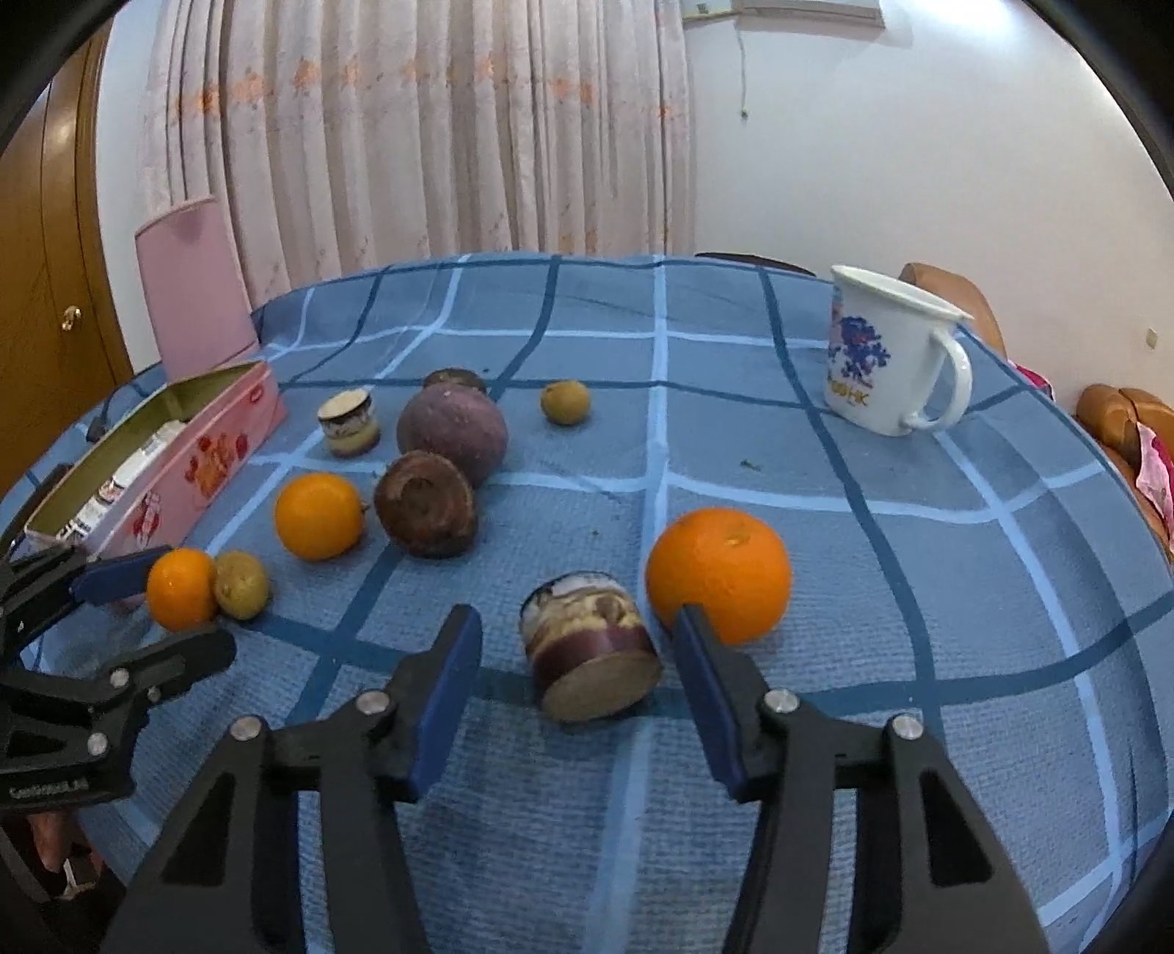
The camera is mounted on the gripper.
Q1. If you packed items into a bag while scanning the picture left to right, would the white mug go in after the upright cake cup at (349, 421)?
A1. yes

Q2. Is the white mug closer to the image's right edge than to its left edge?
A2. yes

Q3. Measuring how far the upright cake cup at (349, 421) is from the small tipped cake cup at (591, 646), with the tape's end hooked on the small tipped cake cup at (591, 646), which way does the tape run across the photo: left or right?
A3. left

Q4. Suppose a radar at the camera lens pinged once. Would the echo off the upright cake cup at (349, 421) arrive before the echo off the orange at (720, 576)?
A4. no

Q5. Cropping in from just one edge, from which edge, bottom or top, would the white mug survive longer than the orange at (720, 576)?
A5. bottom

